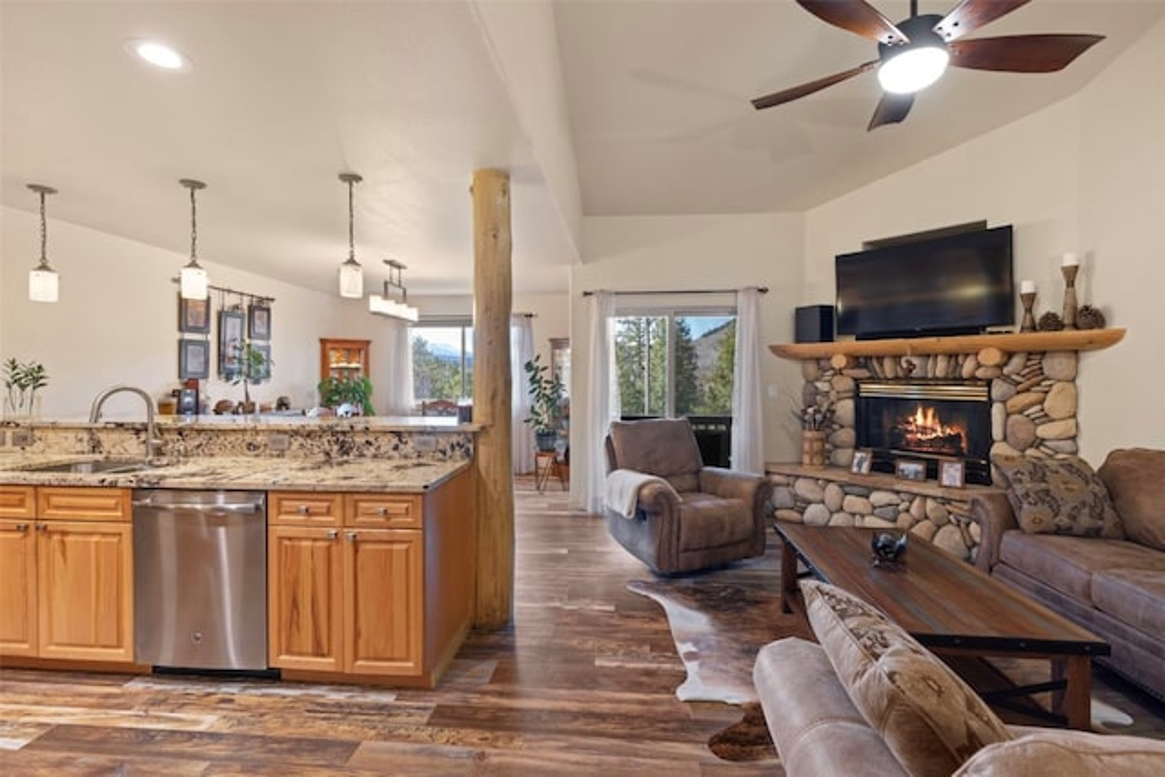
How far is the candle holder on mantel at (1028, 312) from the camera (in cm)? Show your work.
Opposite edges: (1028, 292), (1029, 332)
Real span ≈ 26.7 cm
Span in the image = sqrt((1029 - 1028)^2 + (332 - 292)^2) = 40 px
Focal length ≈ 550 px
Depth = focal length * real span / span in the image = 550 * 26.7 / 40 = 367.1 cm
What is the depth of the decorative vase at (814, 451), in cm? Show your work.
Opposite edges: (814, 430), (812, 467)
Real span ≈ 32.9 cm
Span in the image = sqrt((814 - 812)^2 + (467 - 430)^2) = 37 px
Depth = focal length * real span / span in the image = 550 * 32.9 / 37 = 489.1 cm
